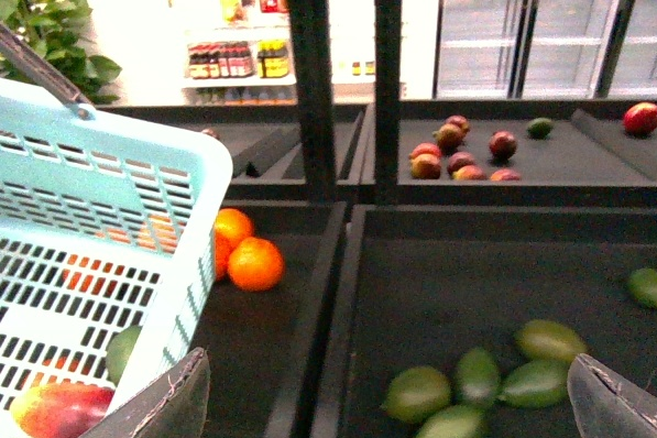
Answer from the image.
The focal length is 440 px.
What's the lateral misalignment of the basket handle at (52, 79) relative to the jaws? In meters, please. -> 0.222 meters to the left
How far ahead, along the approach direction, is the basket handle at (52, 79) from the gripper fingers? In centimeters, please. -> 25.8 centimeters
